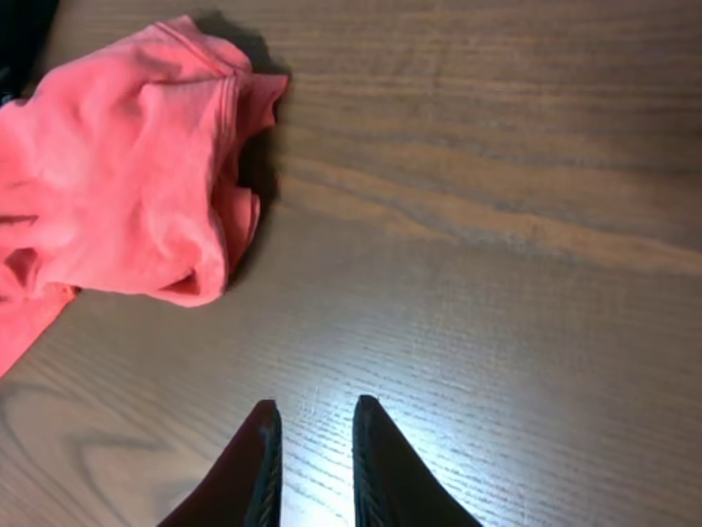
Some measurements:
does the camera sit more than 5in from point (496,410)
Yes.
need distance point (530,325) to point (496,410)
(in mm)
Approximately 47mm.
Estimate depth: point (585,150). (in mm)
Approximately 241mm.
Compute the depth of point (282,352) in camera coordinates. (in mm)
Approximately 300mm.
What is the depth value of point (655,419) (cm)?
Approximately 22.6cm.
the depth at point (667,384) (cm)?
Approximately 22.5cm.
